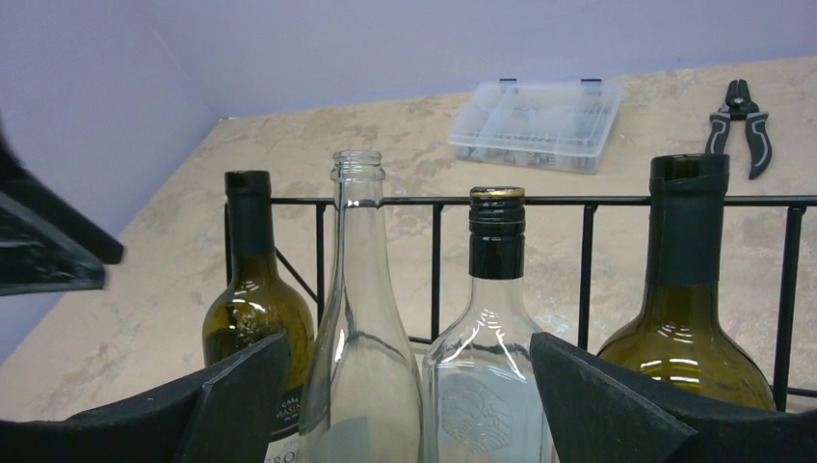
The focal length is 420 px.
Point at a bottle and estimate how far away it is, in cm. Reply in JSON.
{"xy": [259, 308], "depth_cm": 27.9}
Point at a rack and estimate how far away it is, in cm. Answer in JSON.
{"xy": [795, 203], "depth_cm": 18.2}
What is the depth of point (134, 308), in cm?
60.0
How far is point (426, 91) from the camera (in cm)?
74.7
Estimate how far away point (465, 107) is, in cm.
61.0
